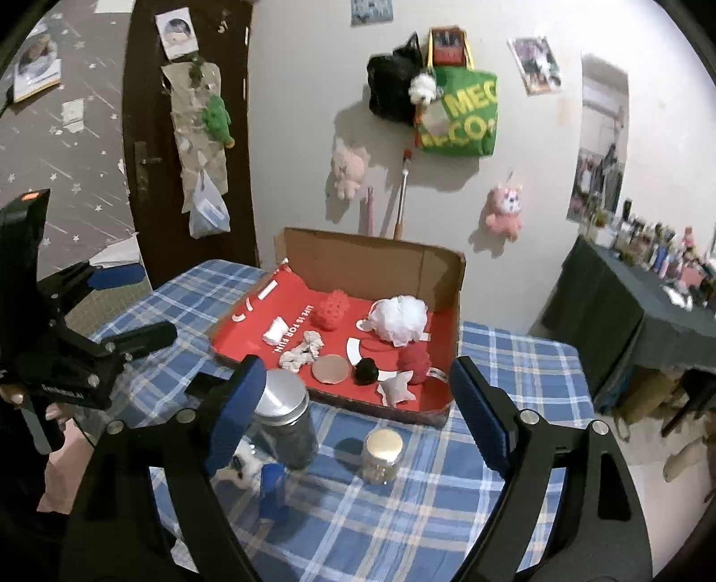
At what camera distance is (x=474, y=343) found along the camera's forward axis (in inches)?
18.12

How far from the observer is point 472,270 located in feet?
4.346

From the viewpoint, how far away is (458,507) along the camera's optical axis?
0.711 feet

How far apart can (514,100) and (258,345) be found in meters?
1.312

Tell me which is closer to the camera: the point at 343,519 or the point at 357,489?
the point at 343,519

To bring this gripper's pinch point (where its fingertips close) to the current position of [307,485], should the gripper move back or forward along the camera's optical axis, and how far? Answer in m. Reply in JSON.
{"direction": "forward", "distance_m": 0.119}

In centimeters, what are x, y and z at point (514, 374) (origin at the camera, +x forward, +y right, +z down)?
(38.9, 26.5, 14.9)

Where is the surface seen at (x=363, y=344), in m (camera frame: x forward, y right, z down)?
(0.451, 0.012, 0.098)

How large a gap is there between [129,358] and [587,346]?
48.67 inches

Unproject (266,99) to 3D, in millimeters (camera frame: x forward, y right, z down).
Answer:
(1237, -500, -1042)

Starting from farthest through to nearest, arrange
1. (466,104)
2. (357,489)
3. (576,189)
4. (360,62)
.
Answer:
(360,62)
(576,189)
(466,104)
(357,489)

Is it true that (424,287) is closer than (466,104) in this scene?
Yes

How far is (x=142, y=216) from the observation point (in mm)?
891

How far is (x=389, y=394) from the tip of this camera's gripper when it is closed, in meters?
0.253

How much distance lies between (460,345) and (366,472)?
11.28 inches

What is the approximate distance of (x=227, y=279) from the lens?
0.634 metres

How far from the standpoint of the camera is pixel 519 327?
1361 mm

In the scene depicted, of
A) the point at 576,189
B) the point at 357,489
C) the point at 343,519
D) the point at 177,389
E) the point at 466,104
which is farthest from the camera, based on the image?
the point at 576,189

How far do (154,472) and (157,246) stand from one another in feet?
3.590

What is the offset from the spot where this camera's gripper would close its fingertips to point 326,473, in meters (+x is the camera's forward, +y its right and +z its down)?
(0.136, -0.036, 0.182)

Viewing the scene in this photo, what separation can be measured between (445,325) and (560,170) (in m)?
1.061

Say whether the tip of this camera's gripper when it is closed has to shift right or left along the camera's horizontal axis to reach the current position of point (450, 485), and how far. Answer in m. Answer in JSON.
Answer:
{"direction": "right", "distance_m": 0.108}

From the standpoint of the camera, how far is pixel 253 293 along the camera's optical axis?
1.559 ft

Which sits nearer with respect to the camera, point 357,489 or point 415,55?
point 357,489

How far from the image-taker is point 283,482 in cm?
24.8

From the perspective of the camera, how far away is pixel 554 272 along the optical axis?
3.753 feet

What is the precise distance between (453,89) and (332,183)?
30.95 inches
